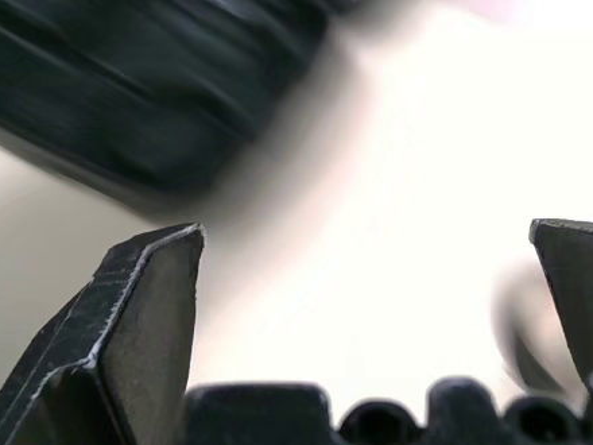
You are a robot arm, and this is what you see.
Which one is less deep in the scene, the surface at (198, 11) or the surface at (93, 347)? The surface at (93, 347).
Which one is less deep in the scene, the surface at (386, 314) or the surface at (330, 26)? The surface at (386, 314).
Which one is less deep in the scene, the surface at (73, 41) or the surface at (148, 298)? The surface at (148, 298).
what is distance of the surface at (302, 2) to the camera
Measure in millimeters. 257mm.
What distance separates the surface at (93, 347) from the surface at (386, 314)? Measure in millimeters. 155mm.
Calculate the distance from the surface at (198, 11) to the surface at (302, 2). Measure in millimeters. 51mm.
